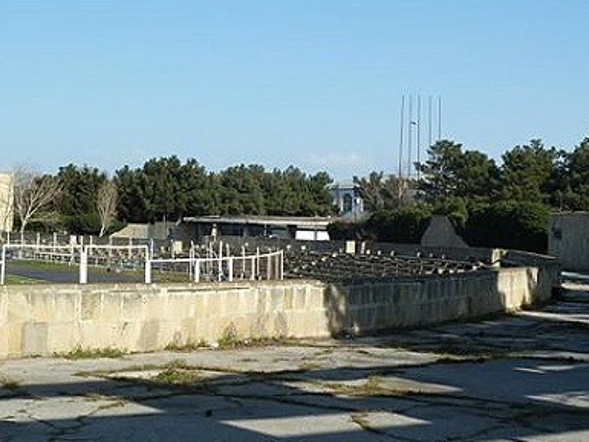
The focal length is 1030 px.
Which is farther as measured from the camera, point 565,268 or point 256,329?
point 565,268

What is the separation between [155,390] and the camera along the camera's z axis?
1182 cm

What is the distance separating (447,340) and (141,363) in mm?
7066

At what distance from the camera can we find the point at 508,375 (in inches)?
565

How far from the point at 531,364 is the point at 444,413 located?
205 inches

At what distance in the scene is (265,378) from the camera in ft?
42.8

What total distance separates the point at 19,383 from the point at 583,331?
14.0 m

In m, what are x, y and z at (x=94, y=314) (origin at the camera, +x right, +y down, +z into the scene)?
(-2.88, 1.34, 14.82)

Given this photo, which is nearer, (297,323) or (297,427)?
(297,427)

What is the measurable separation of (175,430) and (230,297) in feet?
24.1

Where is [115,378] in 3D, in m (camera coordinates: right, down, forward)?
(-2.20, 1.94, 12.67)

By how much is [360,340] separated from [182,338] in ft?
13.2

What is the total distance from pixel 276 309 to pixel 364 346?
164 centimetres

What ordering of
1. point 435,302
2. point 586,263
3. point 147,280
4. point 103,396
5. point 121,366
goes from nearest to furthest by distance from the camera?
point 103,396, point 121,366, point 147,280, point 435,302, point 586,263

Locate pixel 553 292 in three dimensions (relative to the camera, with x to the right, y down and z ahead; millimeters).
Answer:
(8240, 2293, 32680)

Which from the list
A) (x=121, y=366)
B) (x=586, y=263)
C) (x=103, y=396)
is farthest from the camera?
(x=586, y=263)

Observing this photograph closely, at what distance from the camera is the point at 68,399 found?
36.0 feet

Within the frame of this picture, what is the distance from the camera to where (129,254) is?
144 ft

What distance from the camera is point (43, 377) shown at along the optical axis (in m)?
12.6

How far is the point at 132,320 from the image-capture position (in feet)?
50.1

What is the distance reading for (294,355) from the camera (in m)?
15.7

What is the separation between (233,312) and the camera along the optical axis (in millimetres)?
16838

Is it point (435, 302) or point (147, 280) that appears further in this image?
point (435, 302)
